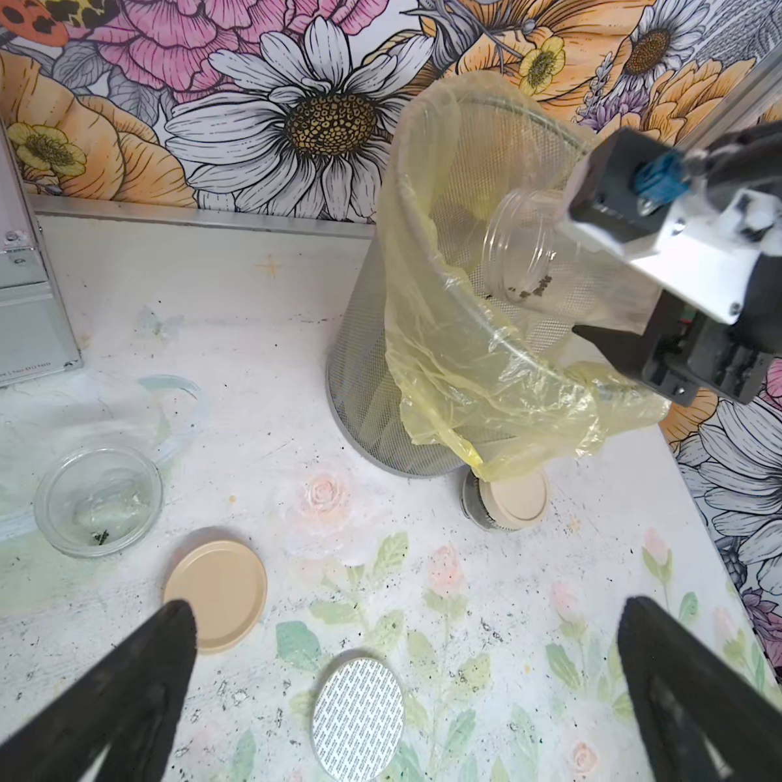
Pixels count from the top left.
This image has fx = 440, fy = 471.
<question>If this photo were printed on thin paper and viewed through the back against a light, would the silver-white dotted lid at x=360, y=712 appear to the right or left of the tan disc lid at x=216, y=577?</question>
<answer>left</answer>
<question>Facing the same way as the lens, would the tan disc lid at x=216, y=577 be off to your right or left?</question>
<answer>left</answer>
